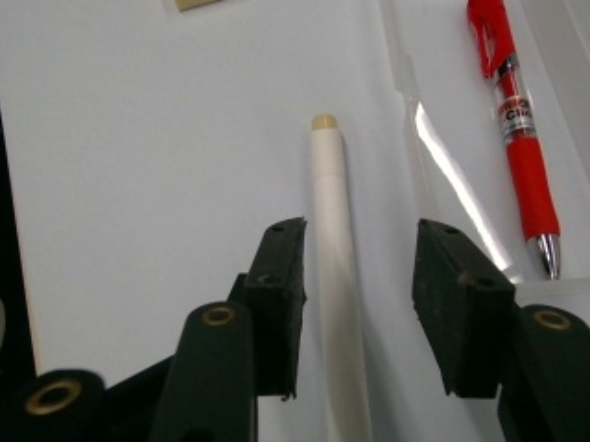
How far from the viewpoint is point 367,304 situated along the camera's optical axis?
0.14 metres

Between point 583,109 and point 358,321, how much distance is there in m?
0.13

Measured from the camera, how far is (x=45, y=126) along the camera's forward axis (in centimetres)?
18.4

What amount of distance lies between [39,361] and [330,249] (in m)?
0.11

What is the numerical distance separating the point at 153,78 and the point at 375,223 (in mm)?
123

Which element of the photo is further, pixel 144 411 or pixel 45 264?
pixel 45 264

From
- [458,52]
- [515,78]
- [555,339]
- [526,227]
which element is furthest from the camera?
[458,52]

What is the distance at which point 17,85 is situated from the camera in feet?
0.64

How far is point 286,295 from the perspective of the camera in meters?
0.07

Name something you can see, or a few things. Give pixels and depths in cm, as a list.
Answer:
- red pen (517,129): 14.7 cm
- white stick (336,267): 13.6 cm

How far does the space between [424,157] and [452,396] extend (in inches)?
3.47

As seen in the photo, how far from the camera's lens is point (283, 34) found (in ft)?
0.63

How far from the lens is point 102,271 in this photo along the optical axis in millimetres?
153

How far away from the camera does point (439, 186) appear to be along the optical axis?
0.498ft

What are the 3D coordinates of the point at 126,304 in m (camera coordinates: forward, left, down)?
(0.147, 0.060, 0.030)

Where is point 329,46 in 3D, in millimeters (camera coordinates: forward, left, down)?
(186, -16, -81)

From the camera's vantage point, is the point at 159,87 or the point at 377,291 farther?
the point at 159,87

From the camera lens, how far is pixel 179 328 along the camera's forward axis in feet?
0.46
